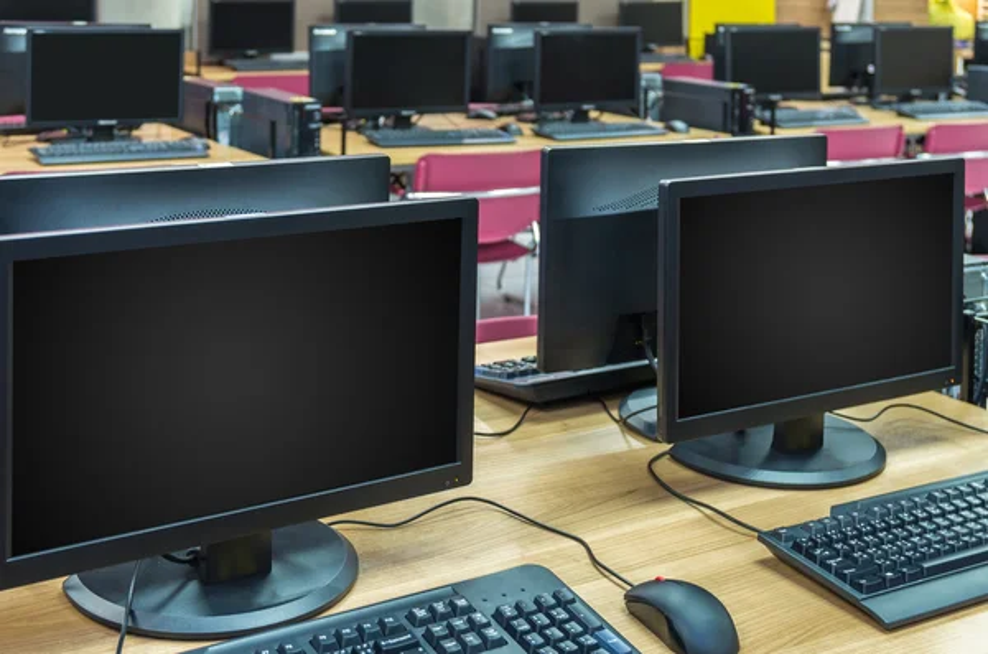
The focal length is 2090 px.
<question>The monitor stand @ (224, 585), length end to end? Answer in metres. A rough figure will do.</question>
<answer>0.3 metres</answer>
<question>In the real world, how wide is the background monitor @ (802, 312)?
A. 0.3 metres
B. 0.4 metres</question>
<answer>B. 0.4 metres</answer>
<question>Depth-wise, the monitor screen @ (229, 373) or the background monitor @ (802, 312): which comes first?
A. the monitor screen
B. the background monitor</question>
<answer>A. the monitor screen</answer>
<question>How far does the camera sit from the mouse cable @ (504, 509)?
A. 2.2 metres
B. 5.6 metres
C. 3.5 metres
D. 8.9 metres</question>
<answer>A. 2.2 metres</answer>
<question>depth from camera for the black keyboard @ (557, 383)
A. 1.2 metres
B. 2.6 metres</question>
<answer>B. 2.6 metres</answer>
